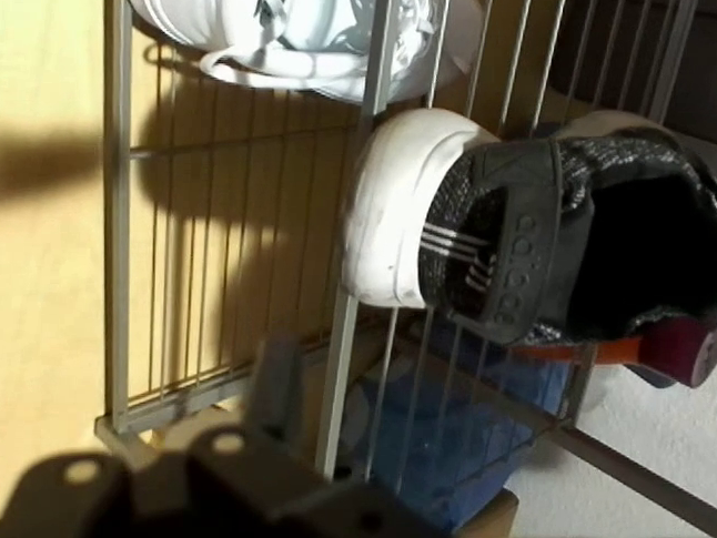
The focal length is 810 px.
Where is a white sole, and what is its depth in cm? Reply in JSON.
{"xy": [417, 145], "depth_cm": 36.4}
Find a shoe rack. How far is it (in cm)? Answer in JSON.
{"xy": [230, 156], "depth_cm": 58.5}
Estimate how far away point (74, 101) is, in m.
0.48
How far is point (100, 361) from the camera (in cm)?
56.9
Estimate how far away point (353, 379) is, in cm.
80.7
